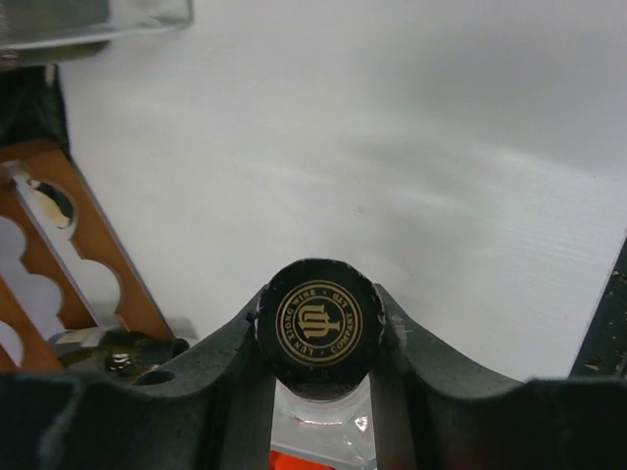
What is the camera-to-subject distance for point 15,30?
11.13 inches

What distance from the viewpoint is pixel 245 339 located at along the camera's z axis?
9.4 cm

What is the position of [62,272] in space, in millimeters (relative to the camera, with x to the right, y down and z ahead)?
(-371, 56, 635)

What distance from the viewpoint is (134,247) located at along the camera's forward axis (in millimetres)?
483

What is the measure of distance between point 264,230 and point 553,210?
0.208m

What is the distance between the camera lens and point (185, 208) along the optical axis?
1.284ft

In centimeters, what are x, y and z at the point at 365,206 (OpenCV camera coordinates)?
(3.4, -1.9, 27.2)

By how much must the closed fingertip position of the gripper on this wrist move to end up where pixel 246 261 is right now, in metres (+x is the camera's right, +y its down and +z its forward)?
(-0.062, 0.004, 0.225)

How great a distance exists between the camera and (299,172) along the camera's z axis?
11.52 inches

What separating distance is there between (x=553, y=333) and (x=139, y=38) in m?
0.351

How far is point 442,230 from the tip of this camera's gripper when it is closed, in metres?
0.125

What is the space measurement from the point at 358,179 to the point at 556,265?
0.123 meters

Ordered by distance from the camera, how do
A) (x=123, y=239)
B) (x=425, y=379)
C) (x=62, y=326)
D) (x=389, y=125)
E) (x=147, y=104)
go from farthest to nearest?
1. (x=62, y=326)
2. (x=123, y=239)
3. (x=147, y=104)
4. (x=389, y=125)
5. (x=425, y=379)

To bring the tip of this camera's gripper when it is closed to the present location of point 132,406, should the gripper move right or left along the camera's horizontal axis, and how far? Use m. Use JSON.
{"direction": "left", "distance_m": 0.018}

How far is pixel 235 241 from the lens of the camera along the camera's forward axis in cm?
37.0

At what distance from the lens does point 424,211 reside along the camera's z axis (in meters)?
0.250

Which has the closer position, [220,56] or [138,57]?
[220,56]

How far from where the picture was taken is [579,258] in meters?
0.210

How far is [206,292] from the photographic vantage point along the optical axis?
43.6cm

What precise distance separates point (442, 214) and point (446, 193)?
0.014 m

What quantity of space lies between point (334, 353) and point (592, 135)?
0.166 metres

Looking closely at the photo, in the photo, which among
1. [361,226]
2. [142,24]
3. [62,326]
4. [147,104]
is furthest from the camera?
[62,326]

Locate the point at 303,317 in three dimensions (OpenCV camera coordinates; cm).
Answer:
(-0.2, 1.9, 9.7)

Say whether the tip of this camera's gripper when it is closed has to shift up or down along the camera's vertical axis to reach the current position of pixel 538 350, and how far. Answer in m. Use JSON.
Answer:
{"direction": "down", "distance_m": 0.050}

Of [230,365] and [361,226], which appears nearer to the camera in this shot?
[230,365]

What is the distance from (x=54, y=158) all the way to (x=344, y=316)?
469mm

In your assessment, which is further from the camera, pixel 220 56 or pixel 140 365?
pixel 140 365
